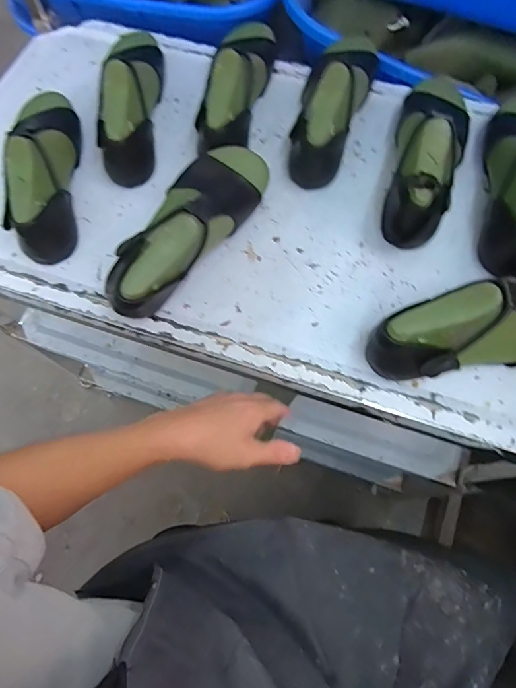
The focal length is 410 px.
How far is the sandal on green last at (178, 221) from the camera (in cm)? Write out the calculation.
Edges: (257, 153), (115, 311)
Physical size ≈ 22.9 cm
Size in pixels = √((257 − 115)² + (311 − 153)²) = 212 px
Distance = focal length × physical size / size in pixels = 410 × 22.9 / 212 = 44.3 cm
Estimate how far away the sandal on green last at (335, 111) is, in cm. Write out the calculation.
Edges: (359, 36), (299, 186)
Physical size ≈ 19.8 cm
Size in pixels = √((359 − 299)² + (186 − 36)²) = 162 px
Distance = focal length × physical size / size in pixels = 410 × 19.8 / 162 = 50.1 cm
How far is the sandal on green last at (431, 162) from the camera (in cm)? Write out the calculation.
Edges: (445, 77), (402, 249)
Physical size ≈ 20.1 cm
Size in pixels = √((445 − 402)² + (249 − 77)²) = 177 px
Distance = focal length × physical size / size in pixels = 410 × 20.1 / 177 = 46.6 cm
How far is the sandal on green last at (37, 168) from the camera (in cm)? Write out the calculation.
Edges: (41, 92), (41, 264)
Physical size ≈ 20.0 cm
Size in pixels = 264 − 92 = 172 px
Distance = focal length × physical size / size in pixels = 410 × 20.0 / 172 = 47.7 cm
